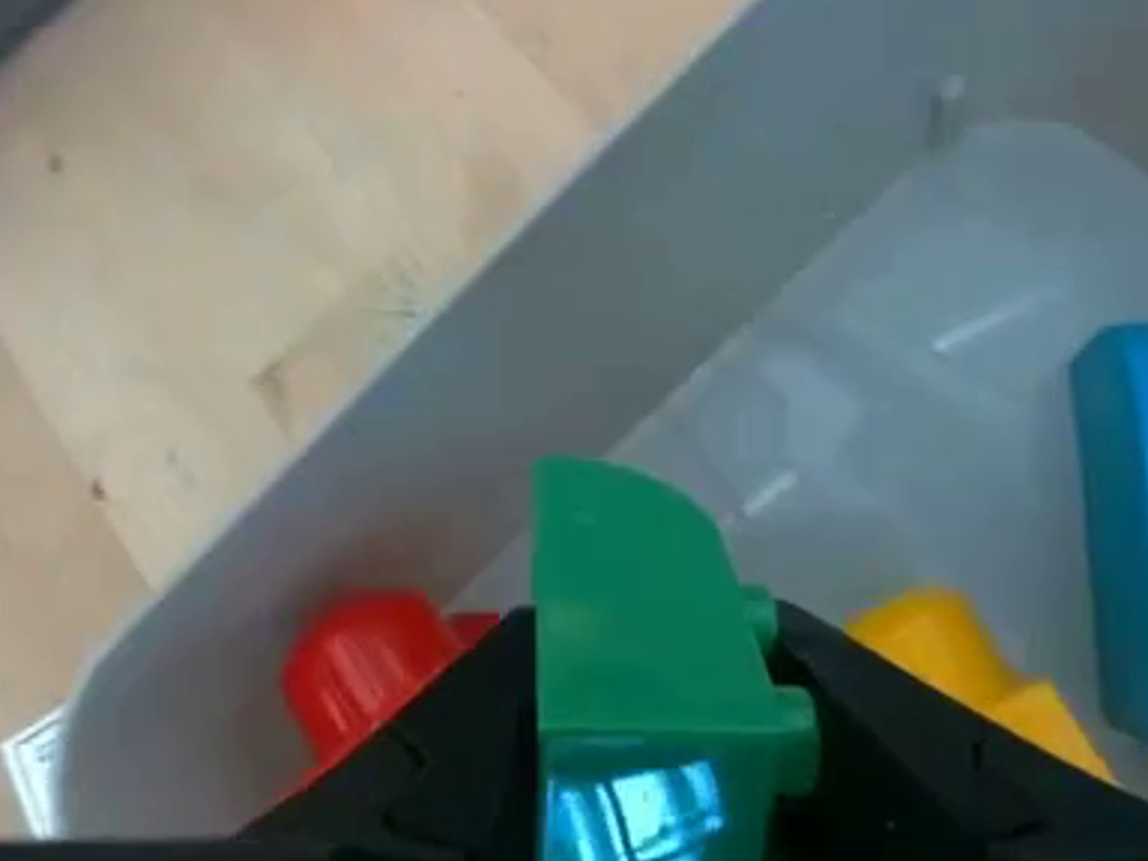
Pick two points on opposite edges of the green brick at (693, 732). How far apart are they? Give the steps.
Actual span ≈ 2.2 cm
Edges: (538, 732), (819, 733)
Span in the image = √((819 − 538)² + (733 − 732)²) = 281 px
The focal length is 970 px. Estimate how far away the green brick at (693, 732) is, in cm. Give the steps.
Distance from the camera = focal length × actual span / span in the image = 970 × 2.2 / 281 = 7.6 cm
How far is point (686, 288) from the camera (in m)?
0.15
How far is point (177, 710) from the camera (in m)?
0.14
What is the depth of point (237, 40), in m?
0.23
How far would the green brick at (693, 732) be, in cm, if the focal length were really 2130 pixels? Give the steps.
Distance from the camera = focal length × actual span / span in the image = 2130 × 2.2 / 281 = 16.7 cm
